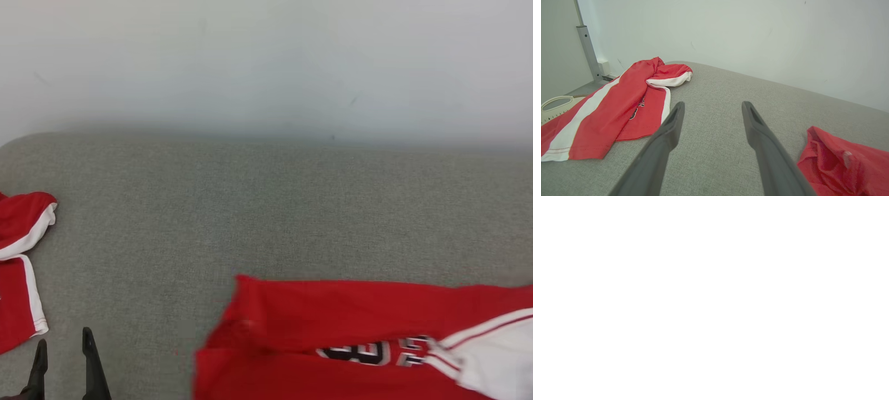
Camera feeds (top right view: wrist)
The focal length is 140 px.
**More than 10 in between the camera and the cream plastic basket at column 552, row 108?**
yes

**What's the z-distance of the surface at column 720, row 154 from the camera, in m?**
0.213 m

